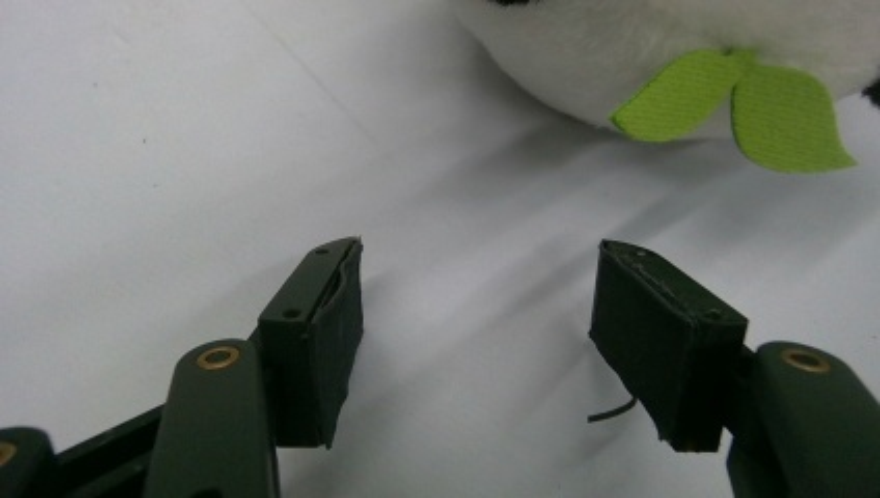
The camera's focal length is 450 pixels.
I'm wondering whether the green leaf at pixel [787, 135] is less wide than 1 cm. No
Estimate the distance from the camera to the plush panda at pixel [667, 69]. 10.4 cm
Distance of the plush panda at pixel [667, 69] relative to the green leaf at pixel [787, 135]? 3.6 cm
